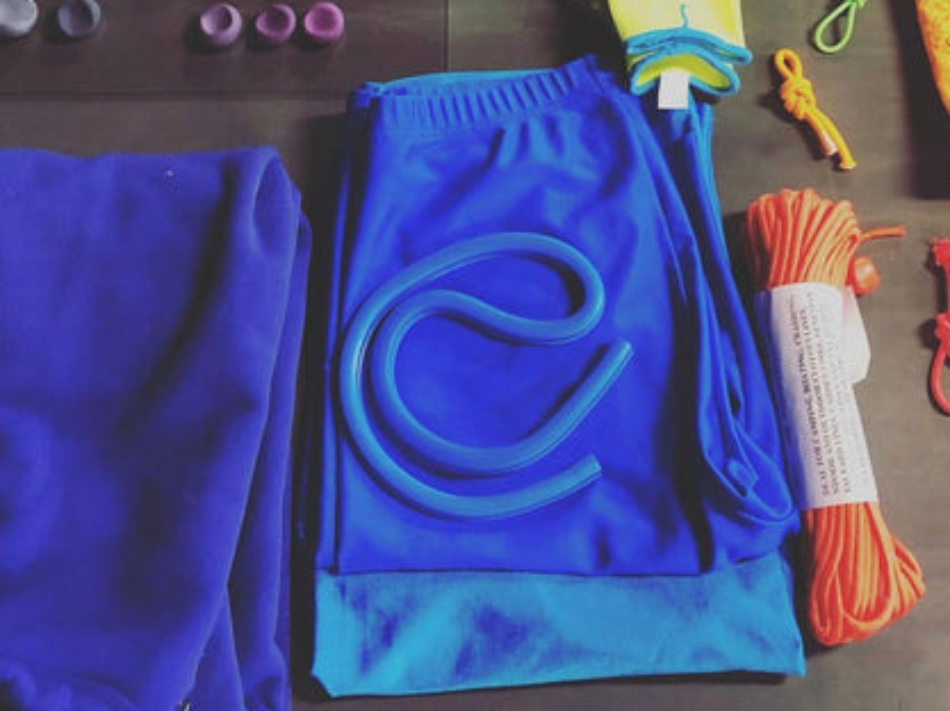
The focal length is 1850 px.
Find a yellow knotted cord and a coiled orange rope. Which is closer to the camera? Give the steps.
Yellow knotted cord: at (809, 108), depth ≈ 116.7 cm
Coiled orange rope: at (832, 532), depth ≈ 103.8 cm
Compare the depths: 103.8 < 116.7
Closer to the camera: coiled orange rope
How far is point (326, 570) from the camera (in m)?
1.04
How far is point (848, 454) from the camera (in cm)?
104.4
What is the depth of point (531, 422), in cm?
106.1
